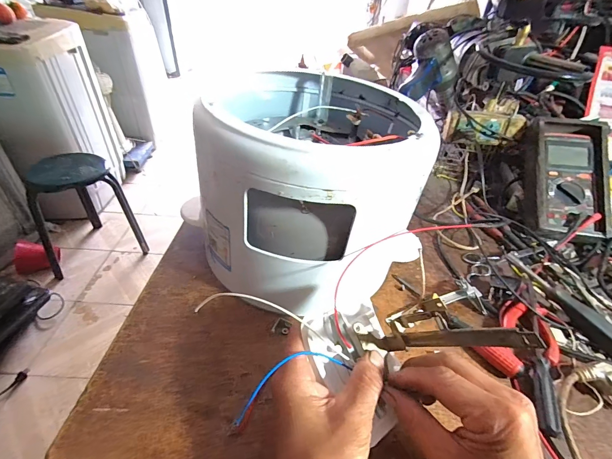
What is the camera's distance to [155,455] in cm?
25.7

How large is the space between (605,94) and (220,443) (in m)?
0.939

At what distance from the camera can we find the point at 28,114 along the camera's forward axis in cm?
126.3

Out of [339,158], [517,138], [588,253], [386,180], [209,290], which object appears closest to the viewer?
[339,158]

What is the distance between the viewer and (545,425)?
30.1 cm

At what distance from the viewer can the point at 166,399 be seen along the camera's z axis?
0.936 feet

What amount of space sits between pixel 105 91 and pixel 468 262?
2089mm

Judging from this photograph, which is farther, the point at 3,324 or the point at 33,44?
the point at 33,44

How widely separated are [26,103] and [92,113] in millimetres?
314

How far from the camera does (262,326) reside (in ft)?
1.162

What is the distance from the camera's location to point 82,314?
3.951 ft

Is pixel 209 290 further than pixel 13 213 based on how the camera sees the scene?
No

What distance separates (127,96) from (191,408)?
85.83 inches

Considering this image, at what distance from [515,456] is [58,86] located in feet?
5.727

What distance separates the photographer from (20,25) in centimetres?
126.8

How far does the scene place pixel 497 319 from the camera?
15.75 inches

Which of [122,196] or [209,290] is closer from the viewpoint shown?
[209,290]

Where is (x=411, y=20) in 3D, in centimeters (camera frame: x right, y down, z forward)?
(47.3, -94.0, 144.3)

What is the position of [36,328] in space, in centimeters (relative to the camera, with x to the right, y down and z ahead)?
(-92.1, 33.8, 109.7)

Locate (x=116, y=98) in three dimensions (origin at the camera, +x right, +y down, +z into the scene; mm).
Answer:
(-1138, -788, 1929)

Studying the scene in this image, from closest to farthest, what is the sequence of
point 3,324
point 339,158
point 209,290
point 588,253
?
1. point 339,158
2. point 209,290
3. point 588,253
4. point 3,324

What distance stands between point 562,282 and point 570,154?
232 millimetres

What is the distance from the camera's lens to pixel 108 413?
272 millimetres
